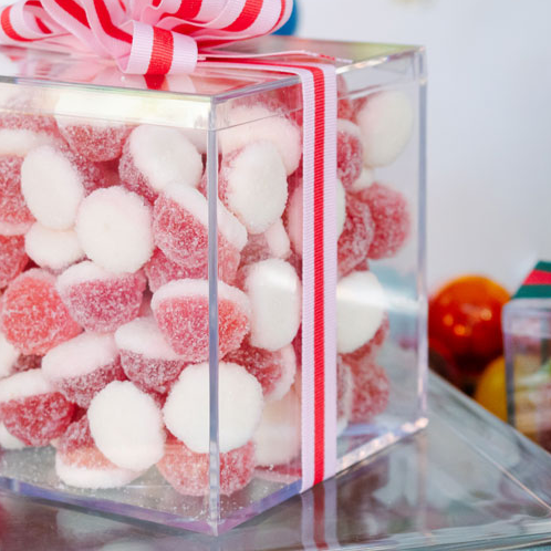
Input: From where the camera stands, is the yellow balloon located at (494, 390) or the clear acrylic box located at (134, 281) closer? Answer in a sentence.
Output: It's the clear acrylic box.
Input: Compute the depth of the striped ribbon bow located at (145, 4) in camera coordinates. Tell me briefly.
Output: Roughly 55.7 centimeters from the viewpoint.
